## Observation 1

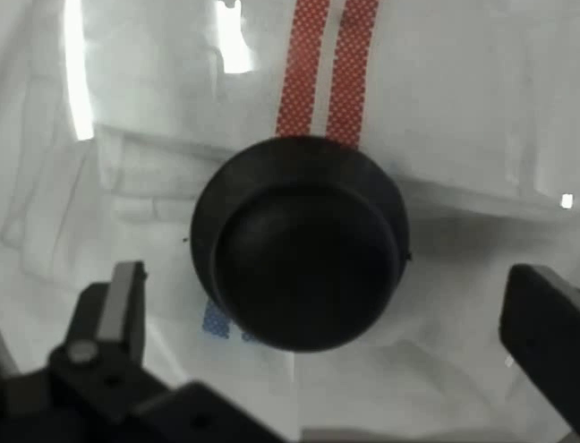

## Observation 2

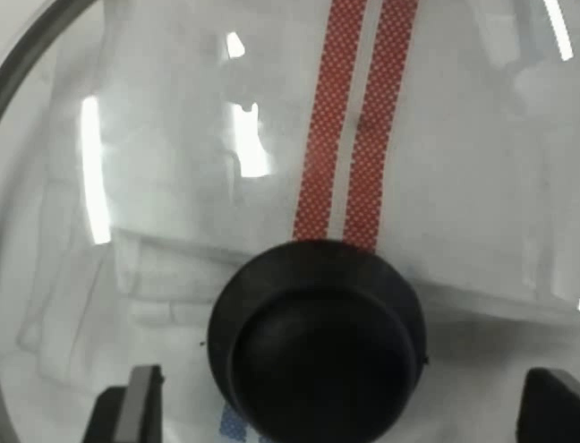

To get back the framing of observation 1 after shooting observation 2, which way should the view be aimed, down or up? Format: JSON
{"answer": "down"}
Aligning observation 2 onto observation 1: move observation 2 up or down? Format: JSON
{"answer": "up"}
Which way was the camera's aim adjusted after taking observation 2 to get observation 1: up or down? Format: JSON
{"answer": "down"}
